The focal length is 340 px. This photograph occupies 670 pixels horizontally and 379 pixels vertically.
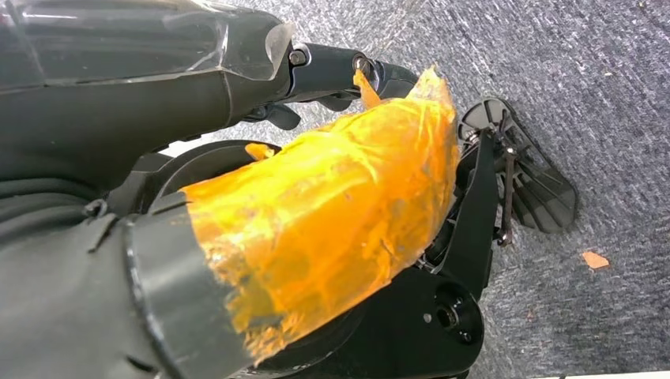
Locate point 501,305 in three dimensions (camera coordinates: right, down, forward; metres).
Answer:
(0.212, 0.146, 0.436)

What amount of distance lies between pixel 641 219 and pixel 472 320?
243 millimetres

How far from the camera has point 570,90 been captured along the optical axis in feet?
1.15

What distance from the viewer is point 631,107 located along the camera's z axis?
1.047 feet

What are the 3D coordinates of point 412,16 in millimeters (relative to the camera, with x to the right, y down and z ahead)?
(102, -237, 454)

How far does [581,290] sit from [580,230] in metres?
0.07

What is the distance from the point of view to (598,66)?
0.33 m

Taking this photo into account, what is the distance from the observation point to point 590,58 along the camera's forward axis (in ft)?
1.10

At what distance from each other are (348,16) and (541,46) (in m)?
0.28

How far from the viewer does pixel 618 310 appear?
34.7 centimetres

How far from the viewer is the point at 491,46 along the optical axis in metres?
0.40

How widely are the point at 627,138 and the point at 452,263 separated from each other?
0.24 metres

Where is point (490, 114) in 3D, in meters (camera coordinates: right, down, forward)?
(0.183, -0.094, 0.404)

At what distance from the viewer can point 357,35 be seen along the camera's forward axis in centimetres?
51.6

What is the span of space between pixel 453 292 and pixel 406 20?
1.254ft

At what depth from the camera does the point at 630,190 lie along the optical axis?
13.00 inches

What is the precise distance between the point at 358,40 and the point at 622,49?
32.4 cm

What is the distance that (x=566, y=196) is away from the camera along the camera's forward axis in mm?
362
